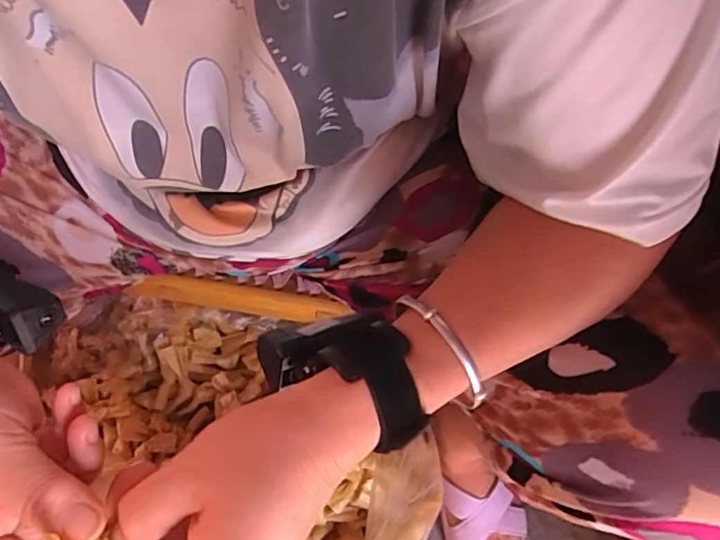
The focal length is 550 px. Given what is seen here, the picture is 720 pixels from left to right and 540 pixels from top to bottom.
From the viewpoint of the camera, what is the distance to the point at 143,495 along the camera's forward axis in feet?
0.71

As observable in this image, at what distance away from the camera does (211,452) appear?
0.723 ft

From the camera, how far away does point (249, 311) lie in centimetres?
55.9

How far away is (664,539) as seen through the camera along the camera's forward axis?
11.52 inches

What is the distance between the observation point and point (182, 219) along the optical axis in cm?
37.3

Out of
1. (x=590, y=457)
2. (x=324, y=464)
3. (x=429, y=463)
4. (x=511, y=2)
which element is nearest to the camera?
(x=511, y=2)

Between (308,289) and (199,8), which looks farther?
(308,289)

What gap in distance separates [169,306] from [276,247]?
0.798 feet

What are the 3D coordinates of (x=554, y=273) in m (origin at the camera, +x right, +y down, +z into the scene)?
(0.091, 0.001, 0.264)

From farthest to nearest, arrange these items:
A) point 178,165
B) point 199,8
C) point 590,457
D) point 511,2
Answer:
point 178,165
point 590,457
point 199,8
point 511,2

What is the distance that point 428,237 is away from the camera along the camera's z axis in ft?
1.28

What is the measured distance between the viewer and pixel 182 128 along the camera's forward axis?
31.5 centimetres

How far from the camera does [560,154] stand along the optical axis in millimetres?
255

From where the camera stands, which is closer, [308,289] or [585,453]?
[585,453]

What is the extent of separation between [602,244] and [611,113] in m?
0.06

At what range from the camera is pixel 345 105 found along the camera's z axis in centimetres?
27.9

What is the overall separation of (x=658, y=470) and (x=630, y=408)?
1.16 inches

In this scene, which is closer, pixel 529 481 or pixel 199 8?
pixel 199 8

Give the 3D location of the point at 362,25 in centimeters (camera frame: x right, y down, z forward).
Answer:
(0.1, -10.4, 23.5)

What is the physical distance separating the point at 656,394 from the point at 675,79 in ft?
0.47

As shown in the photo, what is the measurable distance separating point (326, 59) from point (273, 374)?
0.16m

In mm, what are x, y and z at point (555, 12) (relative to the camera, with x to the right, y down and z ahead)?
(69, -92, 201)

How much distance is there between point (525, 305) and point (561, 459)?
106 mm
